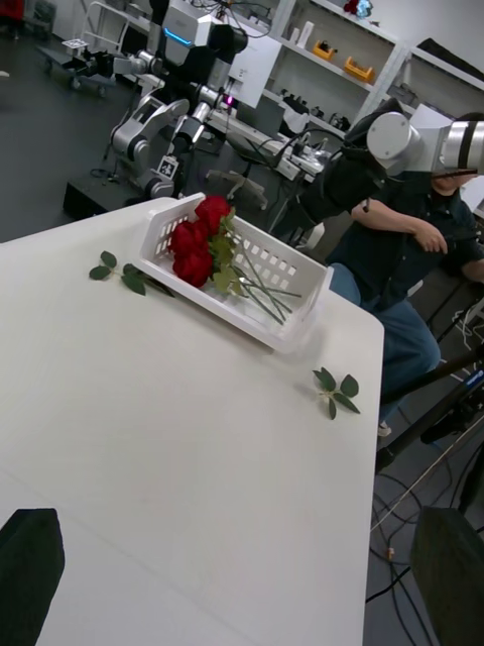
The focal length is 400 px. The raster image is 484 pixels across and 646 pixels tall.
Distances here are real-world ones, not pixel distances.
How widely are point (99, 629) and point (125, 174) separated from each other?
238.0 cm

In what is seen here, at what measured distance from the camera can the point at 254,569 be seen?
42.6 centimetres

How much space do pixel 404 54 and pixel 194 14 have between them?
12.819 ft

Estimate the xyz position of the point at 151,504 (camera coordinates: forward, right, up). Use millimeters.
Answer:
(434, -97, -200)

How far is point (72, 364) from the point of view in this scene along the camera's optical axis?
53.7 centimetres

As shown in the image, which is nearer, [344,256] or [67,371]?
[67,371]

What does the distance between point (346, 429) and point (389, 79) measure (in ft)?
17.689

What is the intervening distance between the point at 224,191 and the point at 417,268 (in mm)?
2778

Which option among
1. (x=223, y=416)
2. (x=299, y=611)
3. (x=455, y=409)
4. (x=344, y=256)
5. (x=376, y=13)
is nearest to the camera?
(x=299, y=611)

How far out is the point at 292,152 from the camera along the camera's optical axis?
275.0 centimetres

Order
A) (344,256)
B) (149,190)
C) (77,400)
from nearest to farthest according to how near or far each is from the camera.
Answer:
(77,400) → (344,256) → (149,190)

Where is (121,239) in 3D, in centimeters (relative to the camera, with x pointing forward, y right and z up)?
(85.0, -25.5, 18.0)

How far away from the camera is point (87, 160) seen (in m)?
3.086

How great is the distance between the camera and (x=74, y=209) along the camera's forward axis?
2258 mm

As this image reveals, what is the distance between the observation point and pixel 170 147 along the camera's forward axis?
200.0 centimetres

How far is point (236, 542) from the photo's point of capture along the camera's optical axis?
44.1 cm

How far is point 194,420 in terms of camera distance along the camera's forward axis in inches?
21.70

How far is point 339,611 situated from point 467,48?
580.3 centimetres

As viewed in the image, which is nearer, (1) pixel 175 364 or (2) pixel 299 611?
(2) pixel 299 611

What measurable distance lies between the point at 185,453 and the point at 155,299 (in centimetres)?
32.7

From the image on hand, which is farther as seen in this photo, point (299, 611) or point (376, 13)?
point (376, 13)

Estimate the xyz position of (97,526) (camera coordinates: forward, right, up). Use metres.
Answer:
(0.393, -0.143, -0.204)

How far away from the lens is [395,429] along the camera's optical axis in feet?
7.082
